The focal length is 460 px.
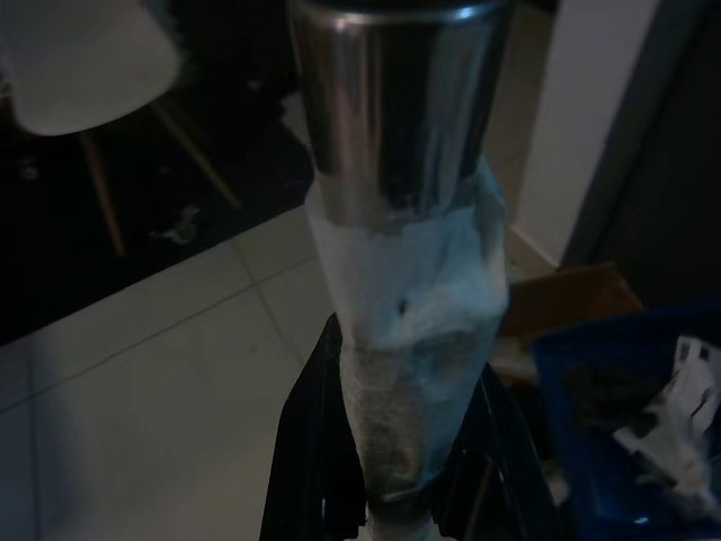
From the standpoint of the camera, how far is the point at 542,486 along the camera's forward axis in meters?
0.061

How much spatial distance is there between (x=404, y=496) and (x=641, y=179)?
0.935 m

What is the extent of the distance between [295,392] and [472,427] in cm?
2.9

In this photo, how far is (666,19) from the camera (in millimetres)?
619

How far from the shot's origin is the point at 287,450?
0.064 metres

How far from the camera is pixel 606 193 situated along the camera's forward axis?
866mm

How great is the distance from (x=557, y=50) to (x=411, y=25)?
0.862 metres

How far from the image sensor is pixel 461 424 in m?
0.065

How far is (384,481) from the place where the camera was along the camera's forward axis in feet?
0.227

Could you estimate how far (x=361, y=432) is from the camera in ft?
0.206

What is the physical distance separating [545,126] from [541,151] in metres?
0.053

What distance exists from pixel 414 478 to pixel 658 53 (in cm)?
80.8

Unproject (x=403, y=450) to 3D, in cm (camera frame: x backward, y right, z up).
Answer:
(-6.3, 0.5, -2.5)

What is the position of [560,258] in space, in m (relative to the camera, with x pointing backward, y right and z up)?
(-0.991, 0.424, 0.024)

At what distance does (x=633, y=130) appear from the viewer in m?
0.774

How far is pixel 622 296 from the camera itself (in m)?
0.910

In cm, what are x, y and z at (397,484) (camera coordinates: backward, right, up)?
(-6.9, 0.5, -3.2)

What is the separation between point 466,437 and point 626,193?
3.129 feet
